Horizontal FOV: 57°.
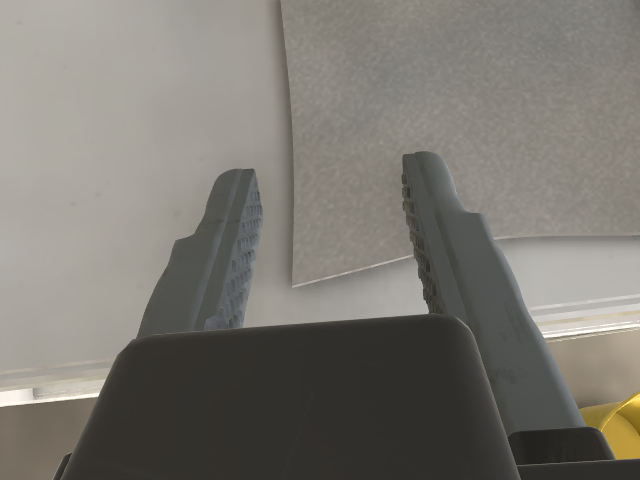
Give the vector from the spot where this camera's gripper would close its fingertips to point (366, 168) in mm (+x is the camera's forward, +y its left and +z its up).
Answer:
(30, -13, 9)

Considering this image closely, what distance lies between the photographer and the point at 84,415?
128.4cm

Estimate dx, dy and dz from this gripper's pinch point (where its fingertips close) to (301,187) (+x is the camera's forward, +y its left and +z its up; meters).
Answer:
(0.029, 0.009, 0.003)

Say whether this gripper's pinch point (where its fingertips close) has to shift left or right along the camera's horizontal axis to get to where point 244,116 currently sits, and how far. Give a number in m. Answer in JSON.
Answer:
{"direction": "left", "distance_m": 0.030}

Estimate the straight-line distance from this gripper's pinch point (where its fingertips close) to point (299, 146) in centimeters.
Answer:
3.7

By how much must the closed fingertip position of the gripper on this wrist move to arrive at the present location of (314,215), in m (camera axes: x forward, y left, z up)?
(0.027, 0.005, -0.007)

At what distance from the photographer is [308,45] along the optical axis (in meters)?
0.209

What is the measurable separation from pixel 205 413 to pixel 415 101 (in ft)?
0.582

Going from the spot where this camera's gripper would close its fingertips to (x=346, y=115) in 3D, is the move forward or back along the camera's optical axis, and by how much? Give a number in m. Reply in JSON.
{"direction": "forward", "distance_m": 0.035}

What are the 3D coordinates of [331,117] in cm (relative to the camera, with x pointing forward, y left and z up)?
(20.2, -0.4, 4.2)

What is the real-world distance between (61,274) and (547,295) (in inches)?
6.34

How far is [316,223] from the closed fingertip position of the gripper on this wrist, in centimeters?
2.8

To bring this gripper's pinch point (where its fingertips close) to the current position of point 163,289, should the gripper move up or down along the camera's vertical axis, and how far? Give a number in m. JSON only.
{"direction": "down", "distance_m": 0.025}

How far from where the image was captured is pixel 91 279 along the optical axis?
0.637 ft

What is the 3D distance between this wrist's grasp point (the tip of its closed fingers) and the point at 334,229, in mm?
28

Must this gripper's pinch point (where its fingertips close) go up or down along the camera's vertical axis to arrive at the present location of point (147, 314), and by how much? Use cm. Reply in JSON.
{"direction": "down", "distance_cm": 2.9}

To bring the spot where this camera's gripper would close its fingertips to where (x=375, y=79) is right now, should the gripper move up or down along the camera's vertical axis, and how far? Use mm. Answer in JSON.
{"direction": "up", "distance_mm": 41}

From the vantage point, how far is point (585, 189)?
19.7cm

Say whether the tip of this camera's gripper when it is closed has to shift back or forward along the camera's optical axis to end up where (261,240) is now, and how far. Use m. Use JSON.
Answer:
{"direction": "forward", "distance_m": 0.030}
